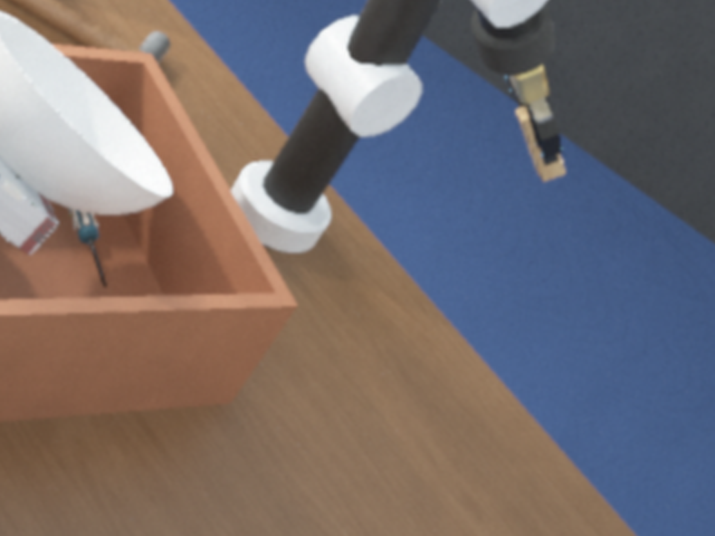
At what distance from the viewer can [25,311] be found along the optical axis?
37.02 inches

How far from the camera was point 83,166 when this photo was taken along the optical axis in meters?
1.004

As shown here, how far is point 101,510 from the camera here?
1.013 metres

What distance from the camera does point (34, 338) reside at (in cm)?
96.4

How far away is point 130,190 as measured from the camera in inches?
40.68
